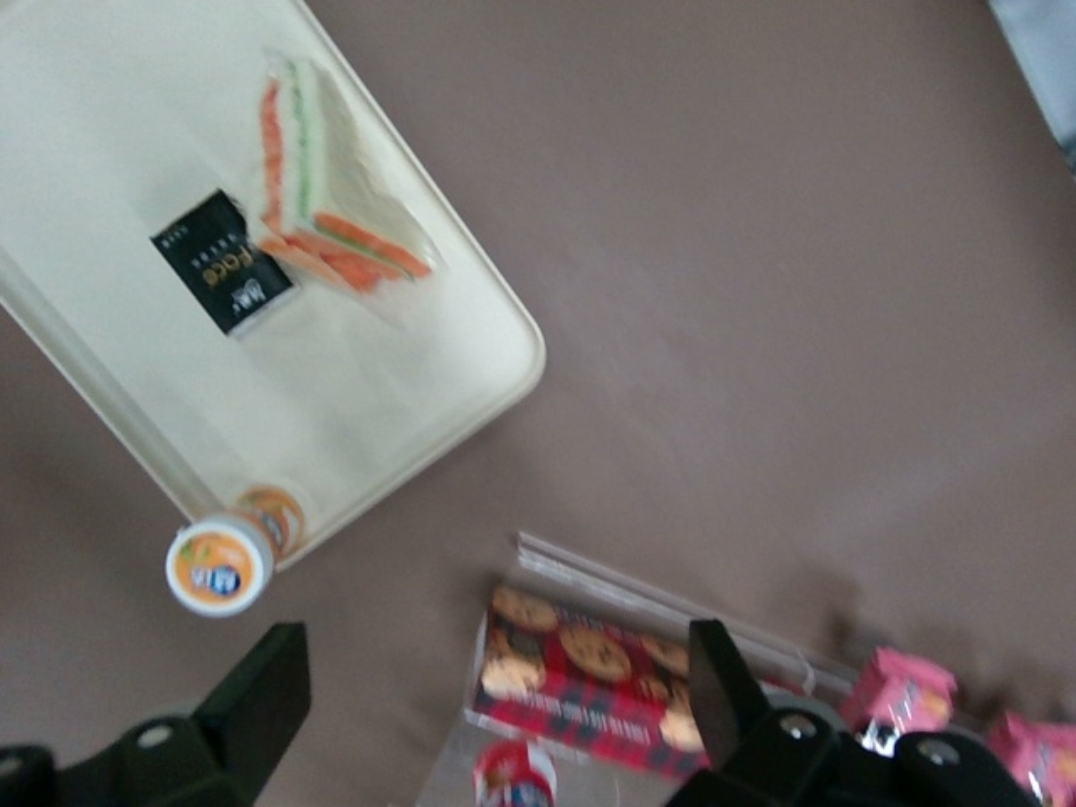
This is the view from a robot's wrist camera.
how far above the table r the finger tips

around 29.3 centimeters

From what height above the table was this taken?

around 43.9 centimeters

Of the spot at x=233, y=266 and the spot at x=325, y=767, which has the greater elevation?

the spot at x=233, y=266

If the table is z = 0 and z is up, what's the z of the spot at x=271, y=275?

around 2.7 centimeters

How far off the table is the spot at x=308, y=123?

around 6.3 centimeters

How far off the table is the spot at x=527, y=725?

around 11.0 centimeters

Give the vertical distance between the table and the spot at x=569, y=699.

around 11.1 centimeters

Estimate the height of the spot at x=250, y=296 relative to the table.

around 2.8 centimeters

